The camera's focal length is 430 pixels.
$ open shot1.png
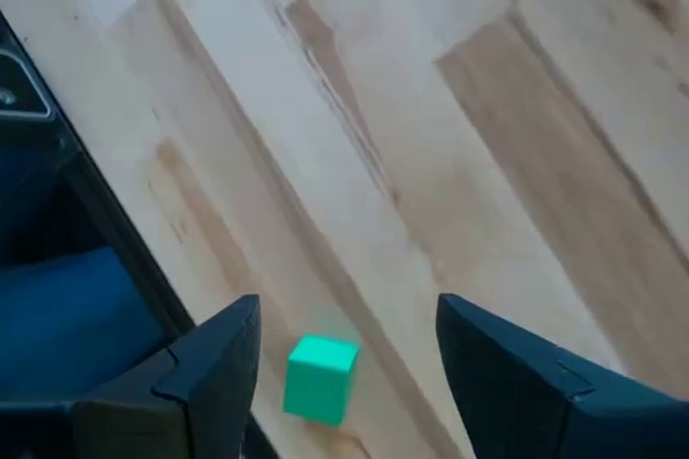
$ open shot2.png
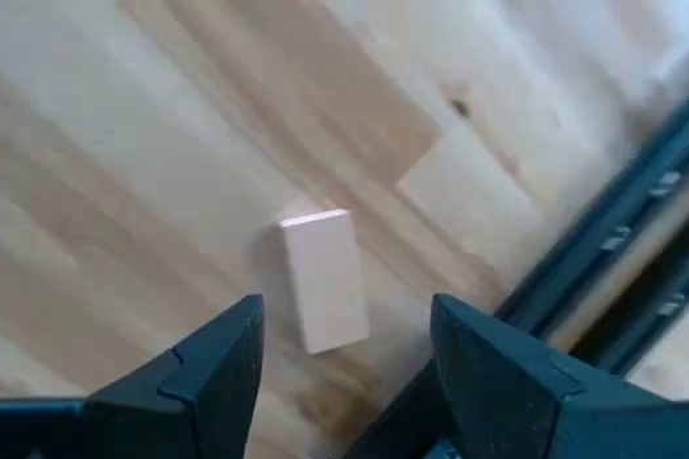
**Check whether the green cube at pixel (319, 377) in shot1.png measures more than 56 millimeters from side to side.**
no

